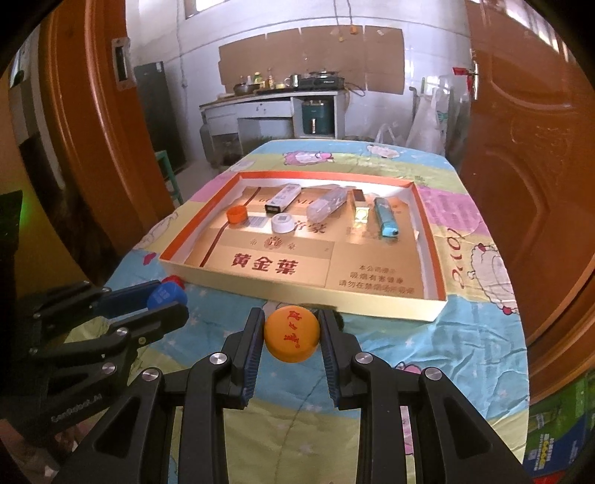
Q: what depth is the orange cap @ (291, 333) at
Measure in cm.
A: 10.9cm
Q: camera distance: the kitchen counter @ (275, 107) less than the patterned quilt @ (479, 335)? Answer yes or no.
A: No
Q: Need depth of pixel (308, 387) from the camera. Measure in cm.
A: 15.5cm
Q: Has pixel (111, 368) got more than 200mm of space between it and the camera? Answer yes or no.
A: No
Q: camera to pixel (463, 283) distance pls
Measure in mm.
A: 204mm
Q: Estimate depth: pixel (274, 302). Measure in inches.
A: 8.5in
